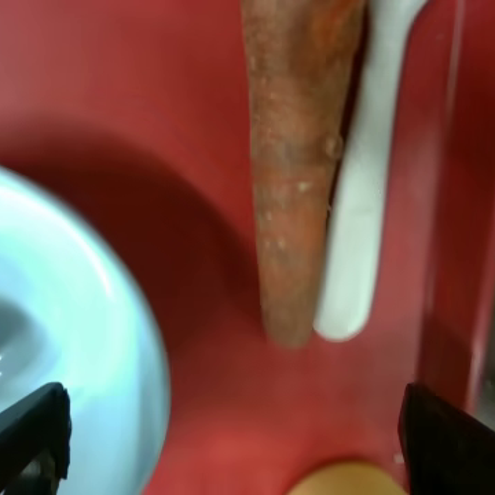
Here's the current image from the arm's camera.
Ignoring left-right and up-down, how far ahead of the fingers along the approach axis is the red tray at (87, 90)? Approx. 61 millimetres.
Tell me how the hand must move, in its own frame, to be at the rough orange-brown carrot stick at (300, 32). 15 millimetres to the right / 72 millimetres up / 44 millimetres forward.
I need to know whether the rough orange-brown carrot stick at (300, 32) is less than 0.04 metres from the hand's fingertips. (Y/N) N.
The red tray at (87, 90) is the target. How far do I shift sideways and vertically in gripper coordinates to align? 42 millimetres to the left / 57 millimetres up.
